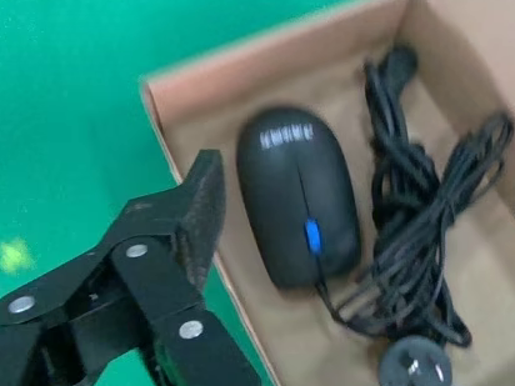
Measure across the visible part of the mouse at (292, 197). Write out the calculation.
Real size ≈ 6.2 cm
Edge pixels: (246, 211), (350, 181)
Size in the image = √((350 - 246)² + (211 - 181)²) = 108 px
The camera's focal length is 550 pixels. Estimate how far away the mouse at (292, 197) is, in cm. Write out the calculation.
Distance = focal length × real size / size in the image = 550 × 6.2 / 108 = 31.6 cm
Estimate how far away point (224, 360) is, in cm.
8.0
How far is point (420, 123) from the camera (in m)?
0.36
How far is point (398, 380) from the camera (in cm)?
27.1
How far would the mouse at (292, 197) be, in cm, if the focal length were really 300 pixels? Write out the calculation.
Distance = focal length × real size / size in the image = 300 × 6.2 / 108 = 17.2 cm
